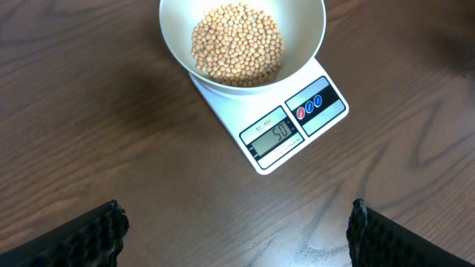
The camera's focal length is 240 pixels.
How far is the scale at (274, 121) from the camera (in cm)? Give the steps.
Actual size ≈ 15.3 cm
Opposite edges: (225, 127), (317, 61)
Size in the image = √((317 − 225)² + (127 − 61)²) = 113 px
Distance = focal length × actual size ÷ size in the image = 240 × 15.3 ÷ 113 = 32.5 cm
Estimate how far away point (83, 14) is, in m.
0.339
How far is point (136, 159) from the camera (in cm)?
30.5
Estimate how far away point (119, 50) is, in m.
0.332
